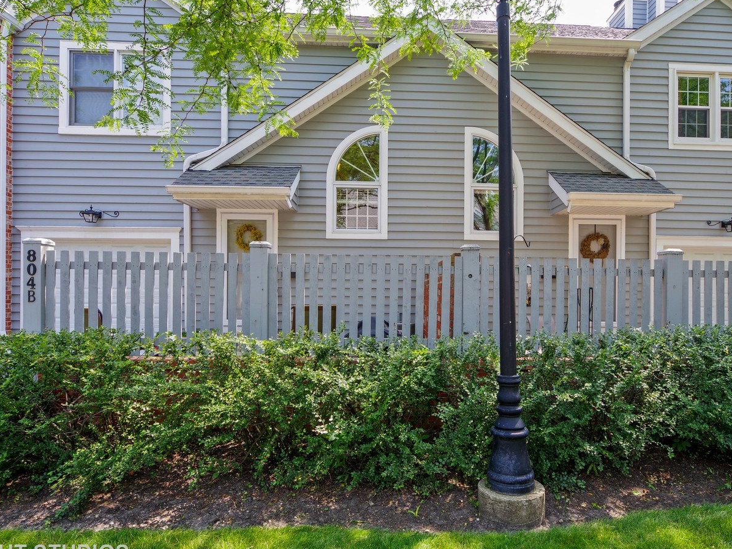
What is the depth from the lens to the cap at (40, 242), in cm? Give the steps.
Edges: (22, 240), (55, 243)
Actual size across the view ≈ 29.3 cm
Size in pixels = √((55 − 22)² + (243 − 240)²) = 33 px
Focal length ≈ 410 px
Depth = focal length × actual size ÷ size in pixels = 410 × 29.3 ÷ 33 = 364.0 cm
